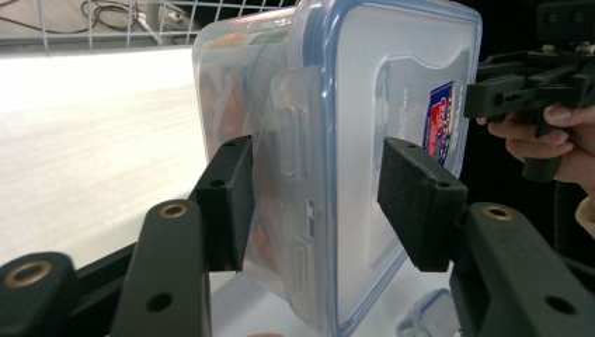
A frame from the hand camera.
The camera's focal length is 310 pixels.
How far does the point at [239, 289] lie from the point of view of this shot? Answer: 35.2 centimeters
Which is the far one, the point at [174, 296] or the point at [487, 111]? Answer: the point at [487, 111]
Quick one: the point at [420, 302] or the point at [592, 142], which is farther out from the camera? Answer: the point at [420, 302]
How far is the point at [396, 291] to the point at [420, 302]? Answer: 4.8 centimeters
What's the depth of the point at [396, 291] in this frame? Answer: 44.4 centimeters
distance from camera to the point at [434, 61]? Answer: 18.6 centimeters
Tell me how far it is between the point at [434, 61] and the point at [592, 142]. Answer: 17.0 centimeters
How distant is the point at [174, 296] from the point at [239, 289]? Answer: 32.6 centimeters
